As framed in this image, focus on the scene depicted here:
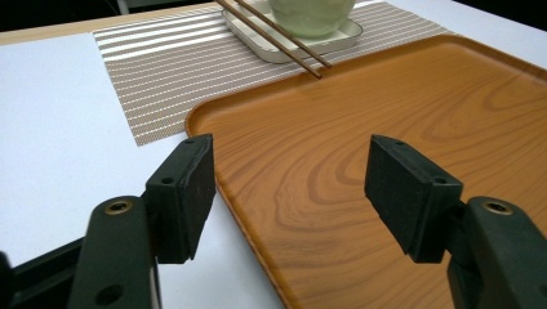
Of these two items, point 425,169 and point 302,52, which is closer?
point 425,169

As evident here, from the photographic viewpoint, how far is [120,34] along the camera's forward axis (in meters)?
0.341

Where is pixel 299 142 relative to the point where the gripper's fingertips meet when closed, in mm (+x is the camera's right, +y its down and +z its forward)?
(11, -12, 110)

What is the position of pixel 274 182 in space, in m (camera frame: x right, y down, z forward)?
(0.000, 0.019, 0.192)

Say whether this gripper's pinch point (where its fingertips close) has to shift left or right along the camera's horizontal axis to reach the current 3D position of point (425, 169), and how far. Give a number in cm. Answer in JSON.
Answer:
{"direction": "right", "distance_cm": 3.4}

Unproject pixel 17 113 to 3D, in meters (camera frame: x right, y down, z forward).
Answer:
(-0.211, -0.034, 0.229)

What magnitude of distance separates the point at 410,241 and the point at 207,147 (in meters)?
0.071

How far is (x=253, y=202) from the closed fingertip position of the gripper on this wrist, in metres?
0.077

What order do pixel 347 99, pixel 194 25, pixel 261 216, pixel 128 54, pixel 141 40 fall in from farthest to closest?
pixel 194 25 → pixel 141 40 → pixel 128 54 → pixel 347 99 → pixel 261 216

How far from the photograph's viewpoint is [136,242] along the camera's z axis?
60 mm

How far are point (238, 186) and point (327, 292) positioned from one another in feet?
0.277

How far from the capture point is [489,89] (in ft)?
0.966

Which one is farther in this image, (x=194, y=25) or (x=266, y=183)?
(x=194, y=25)

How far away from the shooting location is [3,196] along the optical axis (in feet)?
0.575

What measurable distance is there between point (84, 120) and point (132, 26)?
0.188 m

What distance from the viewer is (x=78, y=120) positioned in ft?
0.751

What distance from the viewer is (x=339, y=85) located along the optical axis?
0.284 metres

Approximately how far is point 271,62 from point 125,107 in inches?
6.23

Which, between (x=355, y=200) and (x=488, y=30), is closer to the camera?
(x=355, y=200)

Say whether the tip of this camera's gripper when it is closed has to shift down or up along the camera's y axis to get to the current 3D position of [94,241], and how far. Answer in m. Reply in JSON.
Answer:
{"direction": "down", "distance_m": 0.017}

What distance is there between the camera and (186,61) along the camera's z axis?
1.007 ft

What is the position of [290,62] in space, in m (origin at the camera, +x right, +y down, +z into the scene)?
(0.020, -0.106, 0.320)

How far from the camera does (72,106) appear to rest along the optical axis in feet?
0.789

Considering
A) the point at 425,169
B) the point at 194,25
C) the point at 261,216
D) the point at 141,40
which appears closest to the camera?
the point at 425,169

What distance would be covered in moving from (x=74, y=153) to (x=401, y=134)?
0.256 metres

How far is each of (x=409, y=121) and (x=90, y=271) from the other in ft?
0.834

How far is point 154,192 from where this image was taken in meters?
0.074
